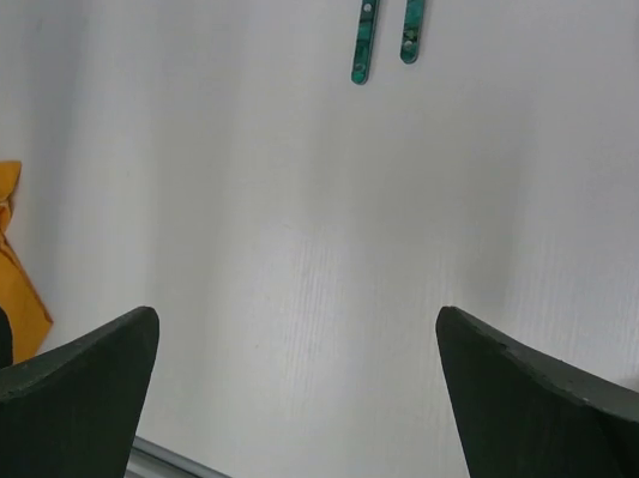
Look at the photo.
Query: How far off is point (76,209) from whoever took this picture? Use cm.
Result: 53.3 cm
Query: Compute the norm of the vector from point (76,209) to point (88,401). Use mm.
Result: 497 mm
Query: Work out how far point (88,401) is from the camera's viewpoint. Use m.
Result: 0.099 m
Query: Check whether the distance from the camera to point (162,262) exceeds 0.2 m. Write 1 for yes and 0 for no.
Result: 1
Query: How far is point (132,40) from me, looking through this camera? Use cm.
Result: 50.0 cm
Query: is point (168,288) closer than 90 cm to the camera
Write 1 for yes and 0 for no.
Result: 1
